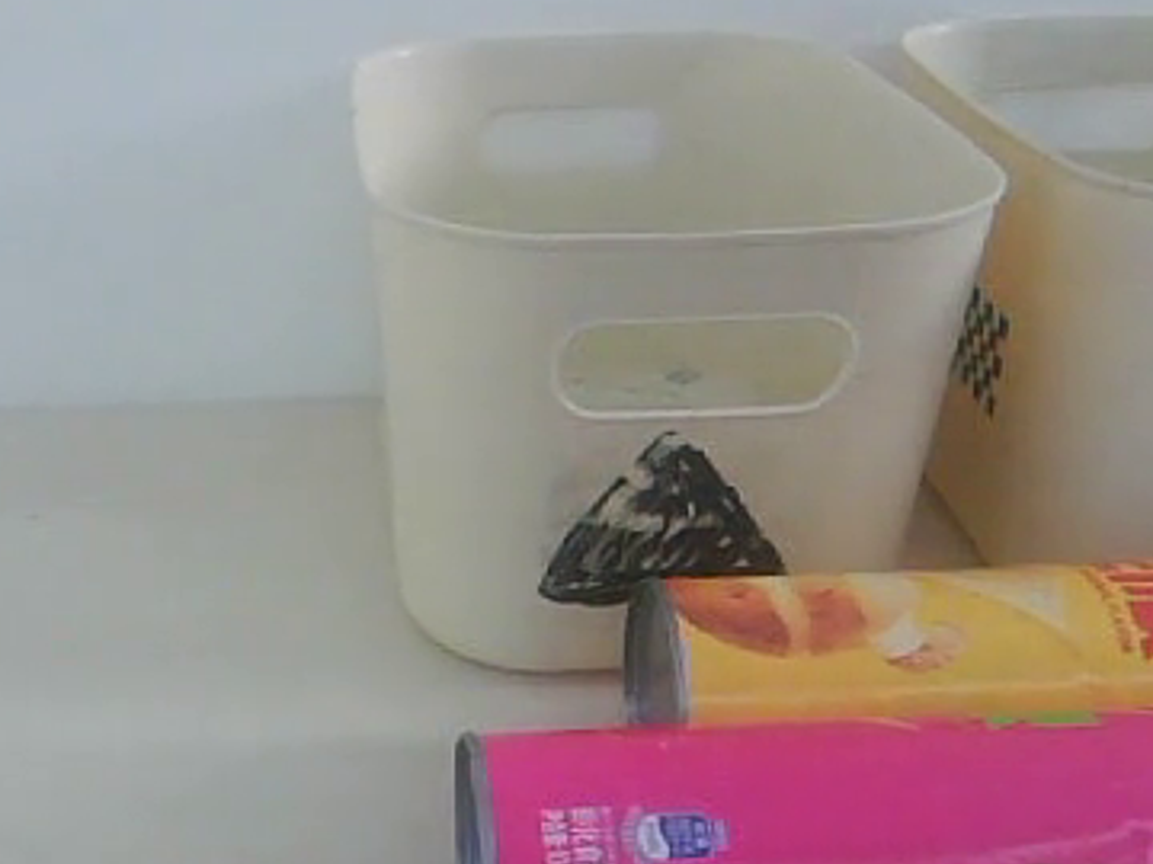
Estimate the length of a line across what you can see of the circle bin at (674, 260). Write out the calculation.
Real size ≈ 15.9 cm
Opposite edges: (386, 366), (958, 322)
Size in pixels = √((958 − 386)² + (366 − 322)²) = 574 px
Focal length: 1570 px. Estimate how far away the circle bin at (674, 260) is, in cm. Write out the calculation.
Distance from the camera = focal length × real size / size in pixels = 1570 × 15.9 / 574 = 43.5 cm
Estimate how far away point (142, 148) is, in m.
0.642
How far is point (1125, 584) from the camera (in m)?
0.401
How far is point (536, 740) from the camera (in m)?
0.356
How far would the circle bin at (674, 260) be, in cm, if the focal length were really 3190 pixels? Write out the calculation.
Distance from the camera = focal length × real size / size in pixels = 3190 × 15.9 / 574 = 88.4 cm
